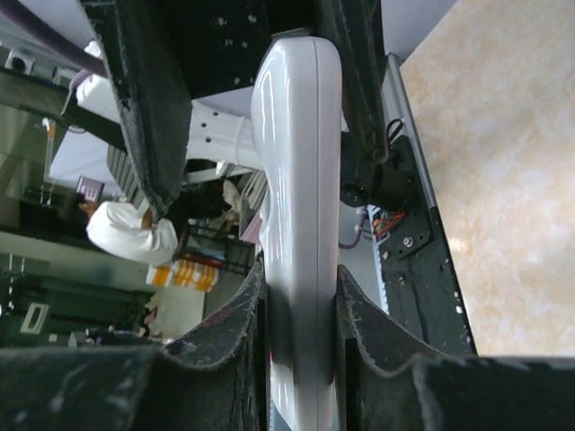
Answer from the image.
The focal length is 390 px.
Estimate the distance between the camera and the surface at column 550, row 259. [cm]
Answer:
35.1
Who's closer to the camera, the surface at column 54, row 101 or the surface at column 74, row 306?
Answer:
surface at column 54, row 101
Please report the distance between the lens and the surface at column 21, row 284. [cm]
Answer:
456.1
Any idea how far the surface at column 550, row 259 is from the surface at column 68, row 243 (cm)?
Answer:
505.8
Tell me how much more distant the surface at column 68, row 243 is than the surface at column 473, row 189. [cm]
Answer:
413.9
